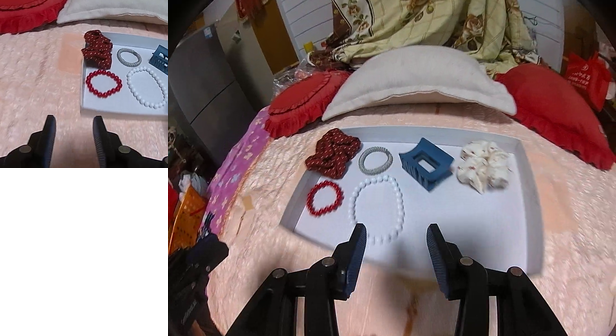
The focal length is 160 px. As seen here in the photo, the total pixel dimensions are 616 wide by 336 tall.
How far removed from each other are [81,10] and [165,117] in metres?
0.34

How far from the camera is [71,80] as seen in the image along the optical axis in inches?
11.57

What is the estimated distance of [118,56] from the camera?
33.8 cm

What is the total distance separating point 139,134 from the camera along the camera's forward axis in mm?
230

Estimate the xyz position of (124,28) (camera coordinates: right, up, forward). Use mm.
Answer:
(120, 160, 425)

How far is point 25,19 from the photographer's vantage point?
0.38m

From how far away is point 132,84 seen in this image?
293mm

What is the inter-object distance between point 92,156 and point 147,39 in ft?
0.98

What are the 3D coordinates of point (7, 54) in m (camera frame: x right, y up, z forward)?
(-0.186, 0.073, 0.343)

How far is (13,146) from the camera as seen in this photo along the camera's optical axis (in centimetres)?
20.7

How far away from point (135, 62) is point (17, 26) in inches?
12.76

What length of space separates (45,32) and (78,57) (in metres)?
0.14

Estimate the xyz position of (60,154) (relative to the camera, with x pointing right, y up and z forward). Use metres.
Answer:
(-0.033, -0.102, 0.206)

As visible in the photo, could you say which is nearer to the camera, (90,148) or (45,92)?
(90,148)

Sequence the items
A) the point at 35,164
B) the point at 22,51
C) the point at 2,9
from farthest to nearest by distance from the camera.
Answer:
1. the point at 2,9
2. the point at 22,51
3. the point at 35,164

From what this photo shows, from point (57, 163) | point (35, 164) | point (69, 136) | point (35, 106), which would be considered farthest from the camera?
point (35, 106)

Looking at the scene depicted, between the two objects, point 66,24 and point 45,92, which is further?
point 66,24

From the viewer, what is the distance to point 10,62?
323mm

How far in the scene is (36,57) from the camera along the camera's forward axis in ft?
1.10

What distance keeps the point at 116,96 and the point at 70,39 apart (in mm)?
190

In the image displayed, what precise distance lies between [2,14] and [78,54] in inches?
10.25

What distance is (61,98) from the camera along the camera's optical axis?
0.882 ft

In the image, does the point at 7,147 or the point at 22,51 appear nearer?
the point at 7,147
